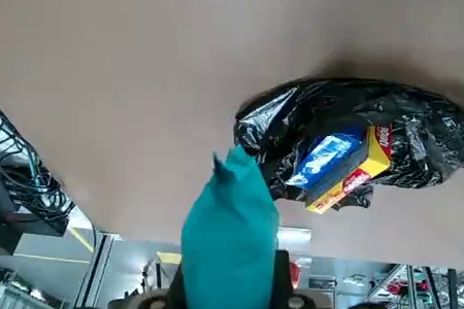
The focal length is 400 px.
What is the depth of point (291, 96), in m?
0.581
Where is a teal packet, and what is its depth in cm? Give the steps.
Location: (229, 239)
Endpoints: (181, 255), (273, 260)
Size in pixels = √((273 - 181)² + (260 - 255)²) = 92 px
Actual size ≈ 2.8 cm
Distance from the camera = focal length · actual size / size in pixels = 400 · 2.8 / 92 = 12.2 cm
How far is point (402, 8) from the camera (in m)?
0.466
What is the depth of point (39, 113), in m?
0.710
